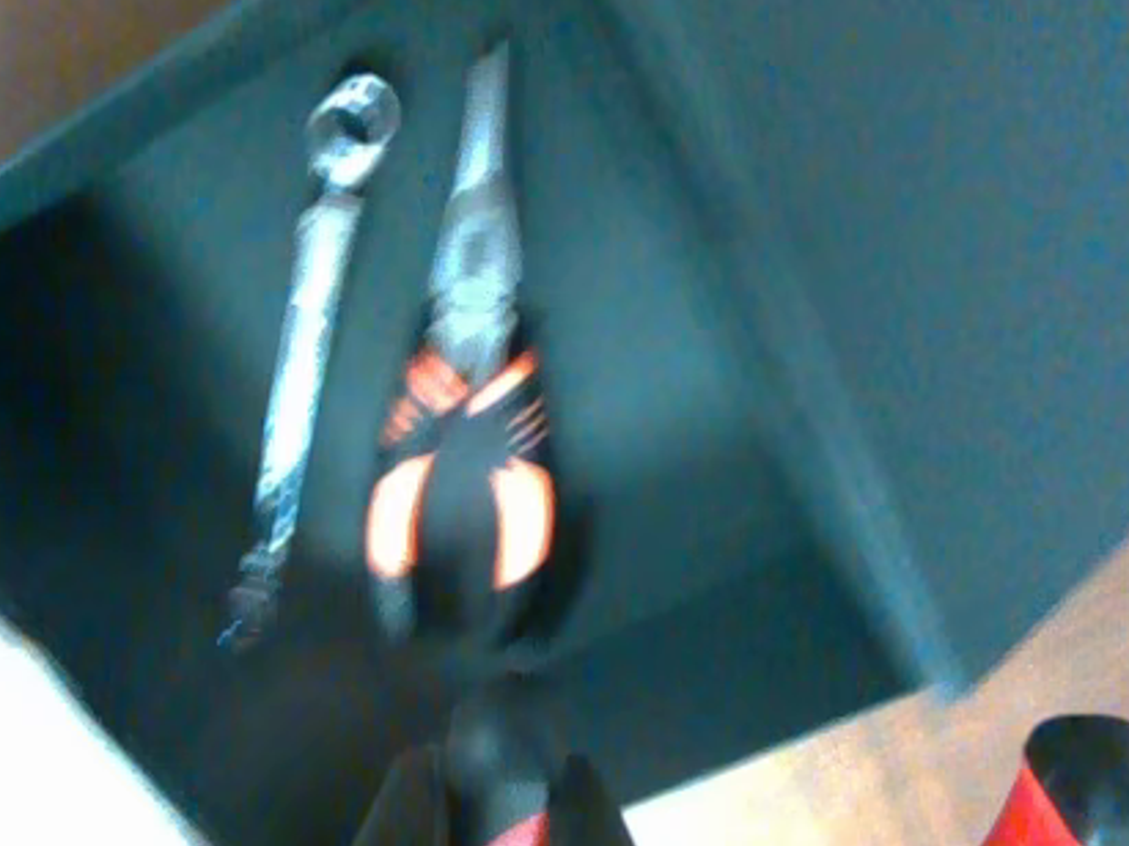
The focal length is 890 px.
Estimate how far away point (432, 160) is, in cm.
23.4
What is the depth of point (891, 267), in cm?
17.5
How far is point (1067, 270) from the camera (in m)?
0.193
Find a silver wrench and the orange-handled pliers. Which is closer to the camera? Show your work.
Silver wrench: at (355, 119), depth ~ 22.6 cm
Orange-handled pliers: at (460, 515), depth ~ 27.4 cm
Comparison: 22.6 < 27.4
Closer: silver wrench
